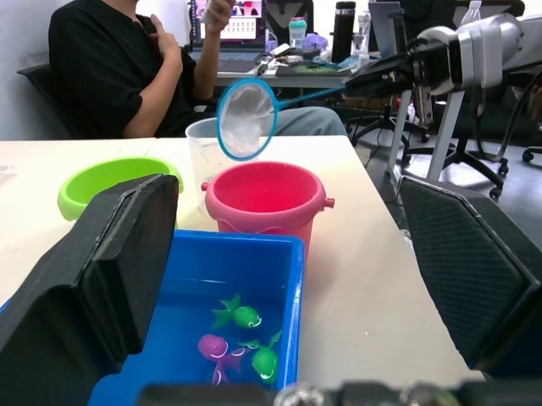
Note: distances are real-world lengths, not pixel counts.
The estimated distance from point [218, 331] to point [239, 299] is 3.4 cm.
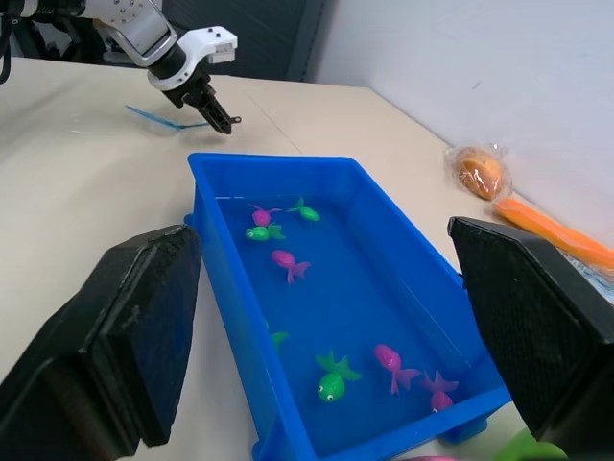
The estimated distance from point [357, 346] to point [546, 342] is 24.8 cm.
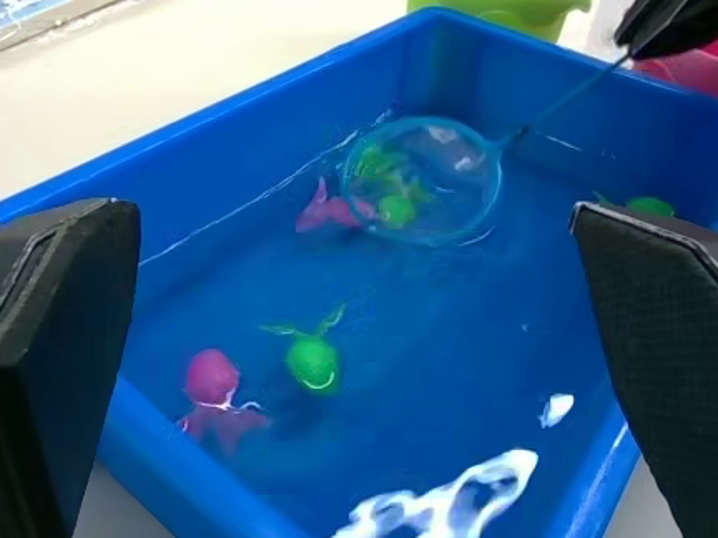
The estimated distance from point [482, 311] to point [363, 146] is 11.2 cm.
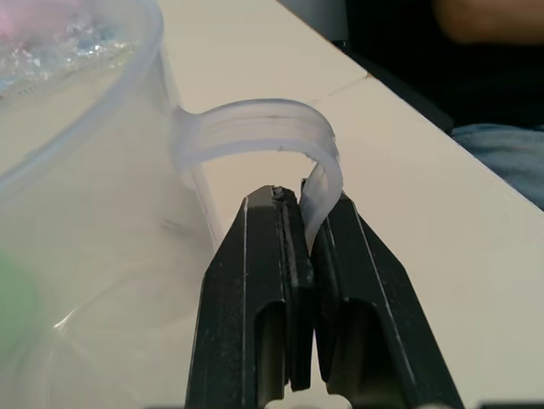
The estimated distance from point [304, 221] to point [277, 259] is 1.2 cm.
